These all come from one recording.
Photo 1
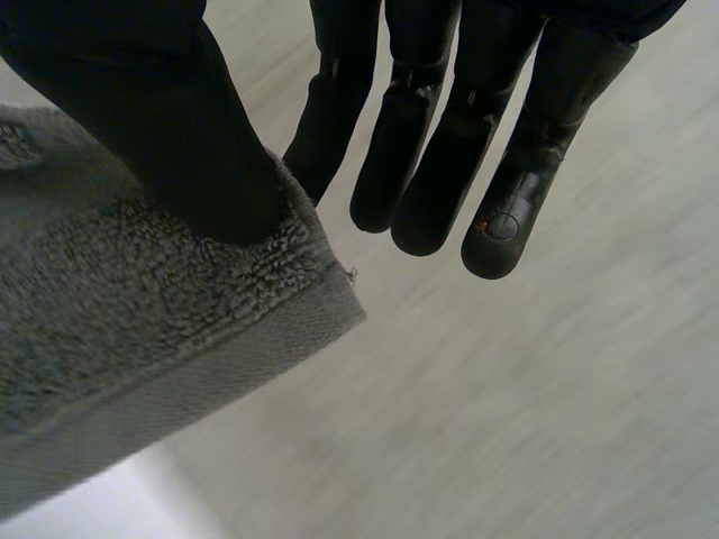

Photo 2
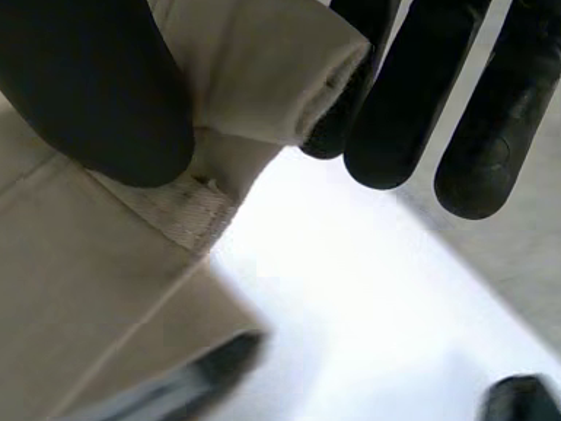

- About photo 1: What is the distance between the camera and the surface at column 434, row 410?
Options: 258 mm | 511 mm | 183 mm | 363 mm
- 511 mm
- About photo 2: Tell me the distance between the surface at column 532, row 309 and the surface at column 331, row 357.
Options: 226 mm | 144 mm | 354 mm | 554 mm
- 354 mm
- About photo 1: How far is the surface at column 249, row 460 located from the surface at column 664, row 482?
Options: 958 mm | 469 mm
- 469 mm
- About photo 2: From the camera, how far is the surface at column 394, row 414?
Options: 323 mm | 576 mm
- 323 mm
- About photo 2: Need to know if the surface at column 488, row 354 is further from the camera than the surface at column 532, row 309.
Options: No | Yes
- No
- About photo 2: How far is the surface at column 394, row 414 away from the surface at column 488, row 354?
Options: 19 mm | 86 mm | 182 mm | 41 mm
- 182 mm
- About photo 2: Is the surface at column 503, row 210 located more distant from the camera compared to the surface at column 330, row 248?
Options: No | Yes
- Yes
